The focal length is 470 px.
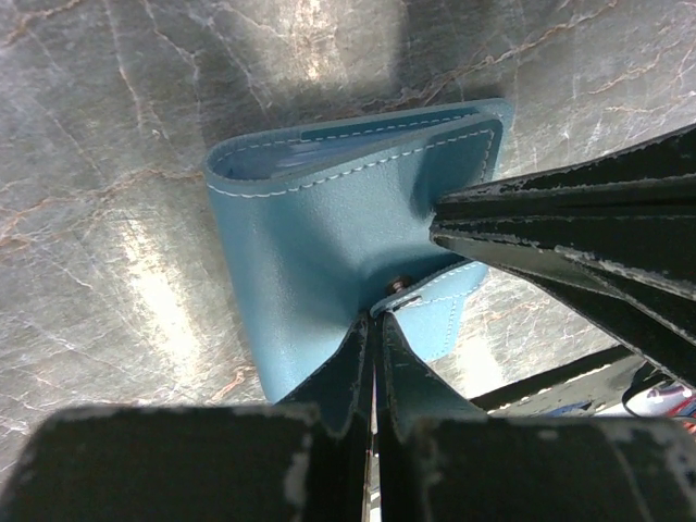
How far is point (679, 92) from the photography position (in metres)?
0.145

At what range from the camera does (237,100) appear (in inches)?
3.97

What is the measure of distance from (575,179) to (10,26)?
0.332ft

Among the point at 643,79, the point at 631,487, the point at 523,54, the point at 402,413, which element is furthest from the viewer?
the point at 643,79

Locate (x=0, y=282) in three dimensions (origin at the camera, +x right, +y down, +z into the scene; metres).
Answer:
(-0.080, 0.005, 0.115)

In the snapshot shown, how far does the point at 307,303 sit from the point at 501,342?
0.147 m

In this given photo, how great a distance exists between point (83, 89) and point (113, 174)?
1.9 centimetres

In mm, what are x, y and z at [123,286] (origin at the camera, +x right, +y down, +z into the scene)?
(-59, 7, 128)

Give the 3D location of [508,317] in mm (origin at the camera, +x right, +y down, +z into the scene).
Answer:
(77, 27, 221)

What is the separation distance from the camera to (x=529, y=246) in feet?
0.306

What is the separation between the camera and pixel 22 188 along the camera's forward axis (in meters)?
0.100

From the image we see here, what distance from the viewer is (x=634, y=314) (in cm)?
10.9

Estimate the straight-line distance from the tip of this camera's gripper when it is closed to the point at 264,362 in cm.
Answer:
3.7

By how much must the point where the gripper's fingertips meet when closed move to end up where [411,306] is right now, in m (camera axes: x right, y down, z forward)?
(0.011, -0.005, -0.004)

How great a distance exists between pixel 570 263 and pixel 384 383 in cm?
4.4

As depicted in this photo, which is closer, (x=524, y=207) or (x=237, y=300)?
(x=524, y=207)

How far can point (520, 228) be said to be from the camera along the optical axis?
0.095 m

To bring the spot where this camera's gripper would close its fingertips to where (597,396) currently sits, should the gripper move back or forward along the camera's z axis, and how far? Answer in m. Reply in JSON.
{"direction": "forward", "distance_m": 0.237}

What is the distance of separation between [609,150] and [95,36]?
0.151 meters

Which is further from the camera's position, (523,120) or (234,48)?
(523,120)

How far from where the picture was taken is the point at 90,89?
90 millimetres

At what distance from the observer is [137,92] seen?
0.306 ft

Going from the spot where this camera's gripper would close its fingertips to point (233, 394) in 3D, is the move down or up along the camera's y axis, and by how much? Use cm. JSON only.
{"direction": "down", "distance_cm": 3.3}

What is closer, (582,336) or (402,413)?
(402,413)

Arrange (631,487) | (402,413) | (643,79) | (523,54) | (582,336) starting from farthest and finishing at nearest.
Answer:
(582,336) > (643,79) > (523,54) > (402,413) > (631,487)

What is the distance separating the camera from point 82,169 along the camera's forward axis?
101 mm

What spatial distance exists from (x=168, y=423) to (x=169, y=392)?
0.492ft
